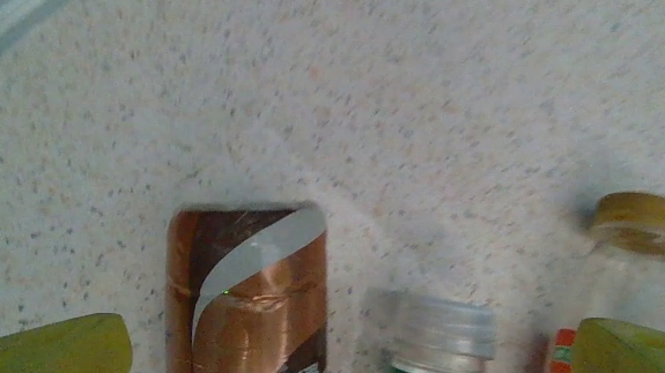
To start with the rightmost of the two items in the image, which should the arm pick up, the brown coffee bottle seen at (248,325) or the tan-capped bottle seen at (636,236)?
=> the tan-capped bottle
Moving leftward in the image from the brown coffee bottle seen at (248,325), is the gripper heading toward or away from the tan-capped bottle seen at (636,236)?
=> away from
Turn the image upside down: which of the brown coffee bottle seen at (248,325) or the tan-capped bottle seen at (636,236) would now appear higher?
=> the brown coffee bottle
